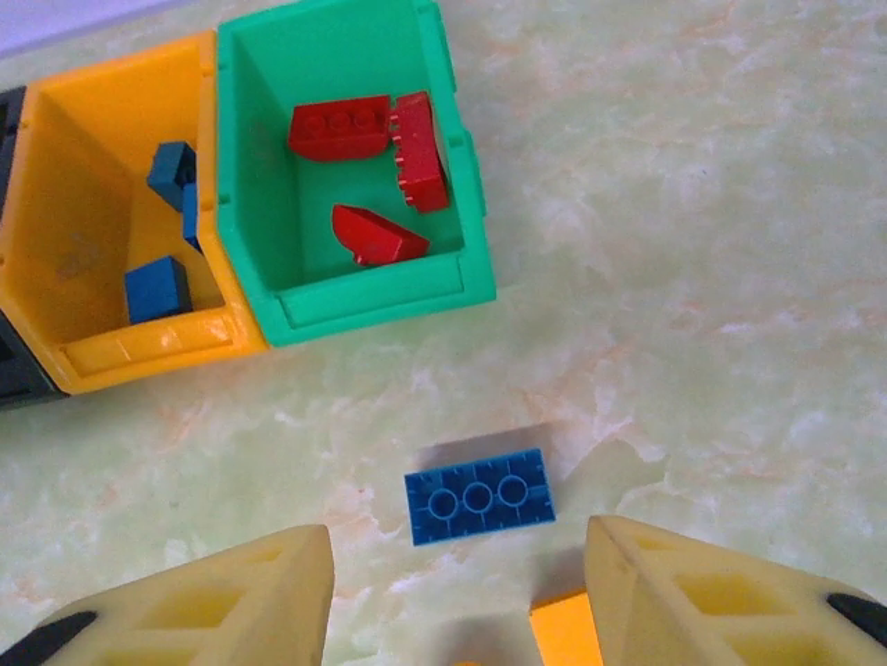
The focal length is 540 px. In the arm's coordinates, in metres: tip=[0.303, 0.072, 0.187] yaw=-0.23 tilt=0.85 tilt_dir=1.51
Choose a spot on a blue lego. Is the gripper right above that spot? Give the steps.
Blue lego: at (494, 493)
Spot straight below the gripper: (531, 553)
Error right in the picture: about -0.013 m
Error up in the picture: about 0.026 m
Picture right, in the arm's axes = (cos(yaw), sin(yaw)) = (cos(-0.23), sin(-0.23)) = (0.974, -0.228)
Picture up, in the arm's axes = (-sin(yaw), cos(yaw)) = (0.228, 0.974)
Move = error right * picture right + error up * picture up = -0.013 * (0.974, -0.228) + 0.026 * (0.228, 0.974) = (-0.007, 0.028) m
Target = tip + move = (0.303, 0.072) + (-0.007, 0.028) = (0.296, 0.100) m
Distance to move = sqrt((-0.007)^2 + 0.028^2) = 0.029 m
Lined up (within 0.02 m)? 0.029 >= 0.02, so no
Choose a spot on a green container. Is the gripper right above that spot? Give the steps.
Green container: at (306, 52)
Spot straight below the gripper: (531, 553)
Error right in the picture: about -0.103 m
Error up in the picture: about 0.275 m
Picture right, in the arm's axes = (cos(yaw), sin(yaw)) = (cos(-0.23), sin(-0.23)) = (0.974, -0.228)
Picture up, in the arm's axes = (-sin(yaw), cos(yaw)) = (0.228, 0.974)
Move = error right * picture right + error up * picture up = -0.103 * (0.974, -0.228) + 0.275 * (0.228, 0.974) = (-0.038, 0.291) m
Target = tip + move = (0.303, 0.072) + (-0.038, 0.291) = (0.265, 0.363) m
Distance to move = sqrt((-0.038)^2 + 0.291^2) = 0.293 m
Lined up (within 0.02 m)? 0.293 >= 0.02, so no
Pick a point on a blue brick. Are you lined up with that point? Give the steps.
Blue brick: at (173, 169)
Spot straight below the gripper: (531, 553)
Error right in the picture: about -0.197 m
Error up in the picture: about 0.223 m
Picture right, in the arm's axes = (cos(yaw), sin(yaw)) = (cos(-0.23), sin(-0.23)) = (0.974, -0.228)
Picture up, in the arm's axes = (-sin(yaw), cos(yaw)) = (0.228, 0.974)
Move = error right * picture right + error up * picture up = -0.197 * (0.974, -0.228) + 0.223 * (0.228, 0.974) = (-0.141, 0.262) m
Target = tip + move = (0.303, 0.072) + (-0.141, 0.262) = (0.162, 0.334) m
Distance to move = sqrt((-0.141)^2 + 0.262^2) = 0.298 m
Lined up (within 0.02 m)? 0.298 >= 0.02, so no
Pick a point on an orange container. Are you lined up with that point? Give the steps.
Orange container: at (85, 221)
Spot straight below the gripper: (531, 553)
Error right in the picture: about -0.247 m
Error up in the picture: about 0.190 m
Picture right, in the arm's axes = (cos(yaw), sin(yaw)) = (cos(-0.23), sin(-0.23)) = (0.974, -0.228)
Picture up, in the arm's axes = (-sin(yaw), cos(yaw)) = (0.228, 0.974)
Move = error right * picture right + error up * picture up = -0.247 * (0.974, -0.228) + 0.190 * (0.228, 0.974) = (-0.197, 0.241) m
Target = tip + move = (0.303, 0.072) + (-0.197, 0.241) = (0.106, 0.313) m
Distance to move = sqrt((-0.197)^2 + 0.241^2) = 0.311 m
Lined up (within 0.02 m)? 0.311 >= 0.02, so no
